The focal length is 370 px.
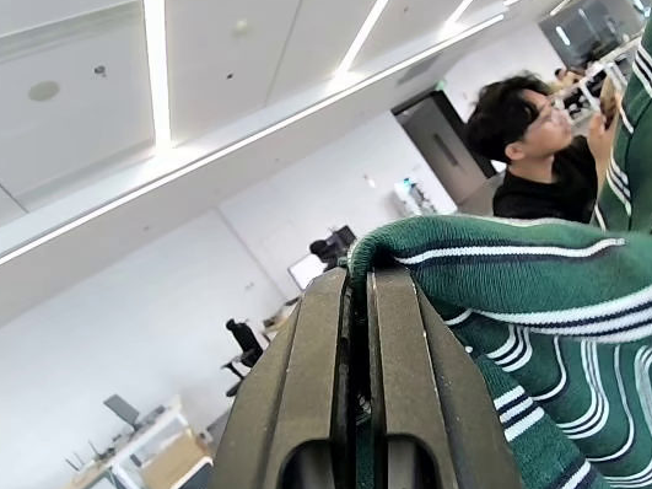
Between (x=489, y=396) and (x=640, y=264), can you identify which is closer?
(x=489, y=396)

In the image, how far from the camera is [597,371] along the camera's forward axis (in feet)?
0.336

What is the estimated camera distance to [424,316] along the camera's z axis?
0.071 metres

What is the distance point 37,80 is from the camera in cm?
182.6

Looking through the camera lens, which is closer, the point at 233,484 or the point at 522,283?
the point at 233,484

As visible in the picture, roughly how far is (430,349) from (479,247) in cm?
3.9

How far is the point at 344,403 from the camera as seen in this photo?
60 mm

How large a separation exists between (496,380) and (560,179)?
1.041 meters

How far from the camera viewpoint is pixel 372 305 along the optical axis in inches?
3.01

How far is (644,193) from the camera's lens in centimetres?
20.1

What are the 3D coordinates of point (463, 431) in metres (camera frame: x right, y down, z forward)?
(0.020, 0.027, 0.053)

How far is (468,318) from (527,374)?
0.025m

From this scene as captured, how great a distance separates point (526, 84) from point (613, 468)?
1.052m

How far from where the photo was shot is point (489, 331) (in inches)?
3.92

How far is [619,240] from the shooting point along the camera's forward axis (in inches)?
4.09

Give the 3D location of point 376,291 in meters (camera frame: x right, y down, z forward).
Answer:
(0.011, 0.010, 0.078)

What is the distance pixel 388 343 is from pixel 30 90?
7.904 feet

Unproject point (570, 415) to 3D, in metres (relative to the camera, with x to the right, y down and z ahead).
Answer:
(0.070, 0.049, 0.103)

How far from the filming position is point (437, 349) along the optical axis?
64 mm

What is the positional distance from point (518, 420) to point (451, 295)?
0.044 metres

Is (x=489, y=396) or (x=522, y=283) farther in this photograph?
(x=522, y=283)
